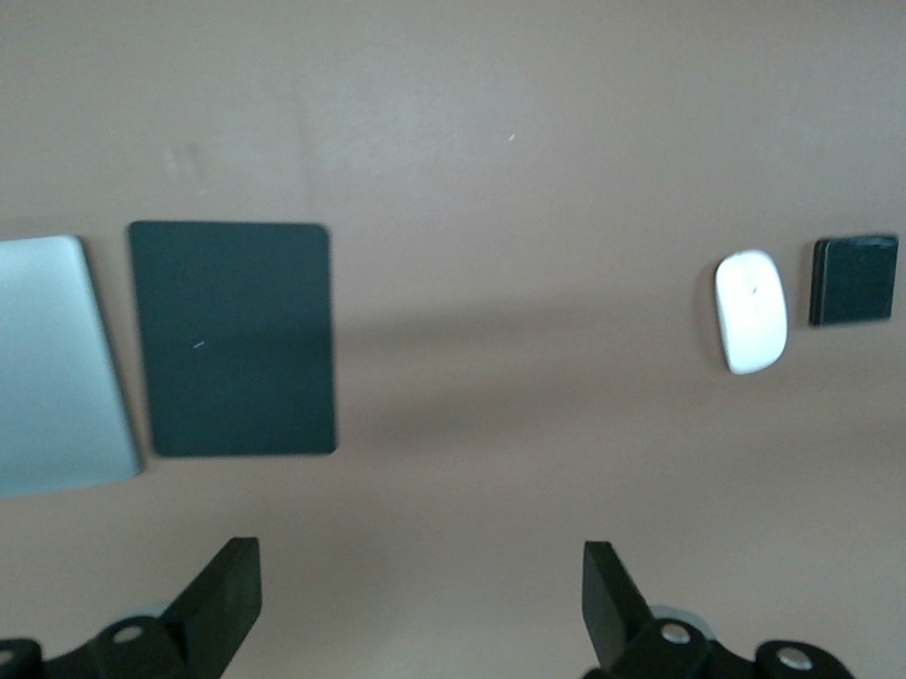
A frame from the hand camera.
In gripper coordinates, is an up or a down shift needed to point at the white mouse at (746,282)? up
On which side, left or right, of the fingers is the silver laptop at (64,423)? left
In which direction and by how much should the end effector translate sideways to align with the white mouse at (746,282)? 10.7 inches right
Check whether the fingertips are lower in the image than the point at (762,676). no
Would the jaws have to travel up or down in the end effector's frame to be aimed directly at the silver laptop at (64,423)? down
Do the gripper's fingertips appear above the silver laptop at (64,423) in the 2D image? no
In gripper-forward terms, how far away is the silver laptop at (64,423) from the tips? 11.5 inches
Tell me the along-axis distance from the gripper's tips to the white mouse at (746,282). 13.4 inches
